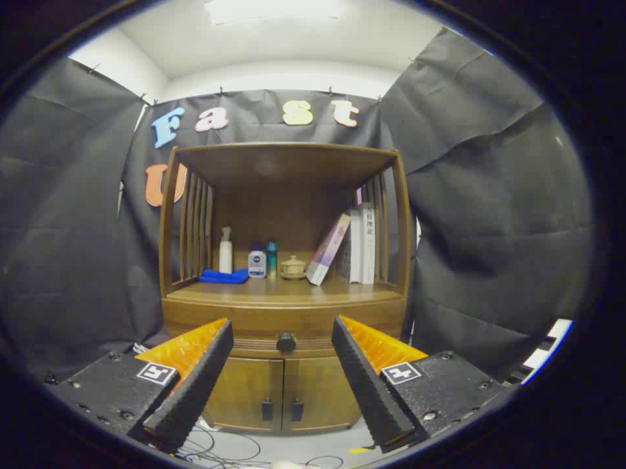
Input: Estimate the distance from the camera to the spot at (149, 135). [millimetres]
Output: Roughly 972 mm.
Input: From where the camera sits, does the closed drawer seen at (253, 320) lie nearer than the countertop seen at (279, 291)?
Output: yes
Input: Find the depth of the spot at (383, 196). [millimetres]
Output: The camera is 640 mm from the spot at (383, 196).
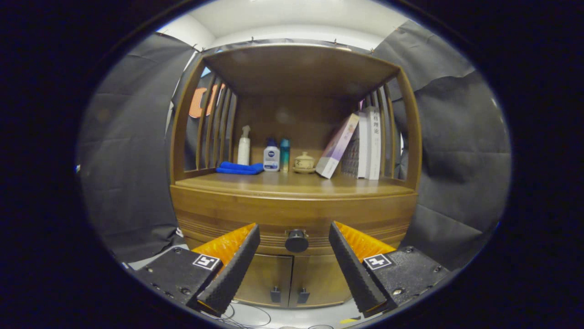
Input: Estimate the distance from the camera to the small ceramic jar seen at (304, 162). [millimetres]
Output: Roughly 570 mm.
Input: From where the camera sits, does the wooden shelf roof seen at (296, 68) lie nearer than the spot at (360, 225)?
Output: no
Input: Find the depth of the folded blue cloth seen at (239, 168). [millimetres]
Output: The camera is 482 mm from the folded blue cloth seen at (239, 168).
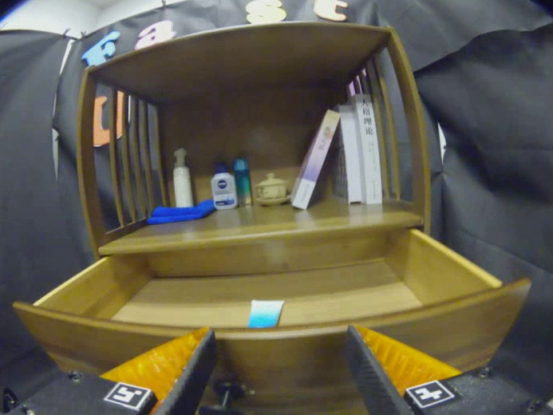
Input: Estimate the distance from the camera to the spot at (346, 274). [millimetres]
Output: Roughly 428 mm.
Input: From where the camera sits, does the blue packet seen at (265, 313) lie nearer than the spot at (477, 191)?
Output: yes
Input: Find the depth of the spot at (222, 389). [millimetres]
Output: The camera is 138 mm from the spot at (222, 389).
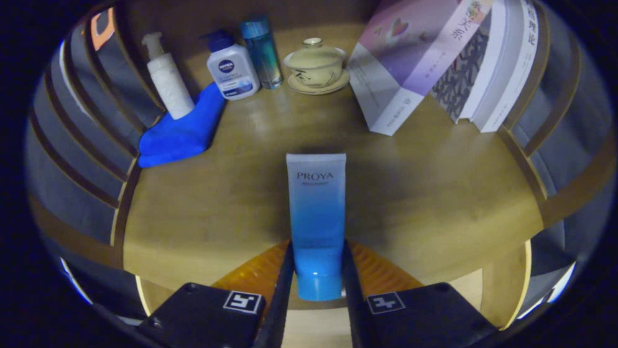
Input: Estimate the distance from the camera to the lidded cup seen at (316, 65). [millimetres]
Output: Roughly 208 mm.
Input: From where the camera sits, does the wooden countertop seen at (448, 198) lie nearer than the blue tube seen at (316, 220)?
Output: no
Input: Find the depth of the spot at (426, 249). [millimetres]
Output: The camera is 129 mm from the spot at (426, 249).
